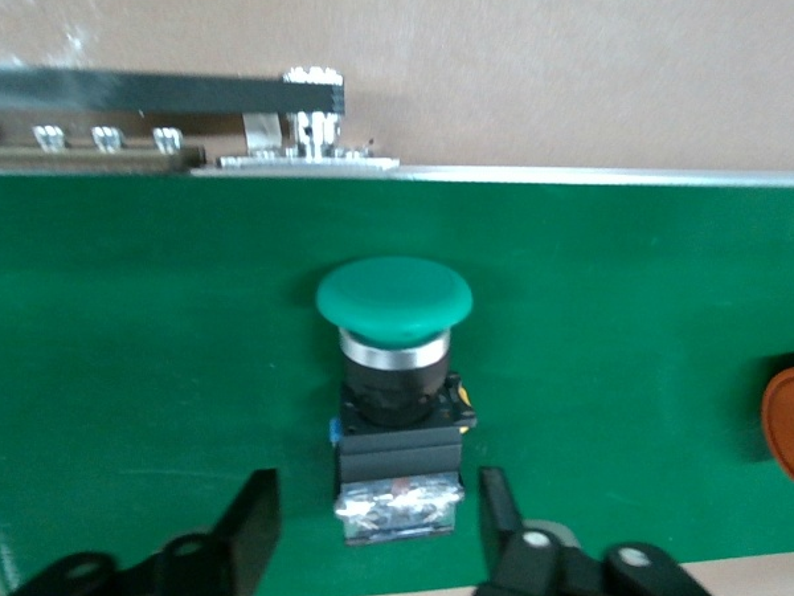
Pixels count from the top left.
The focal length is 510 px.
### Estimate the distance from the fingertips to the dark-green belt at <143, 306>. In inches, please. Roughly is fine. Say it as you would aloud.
four inches

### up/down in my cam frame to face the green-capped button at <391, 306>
up

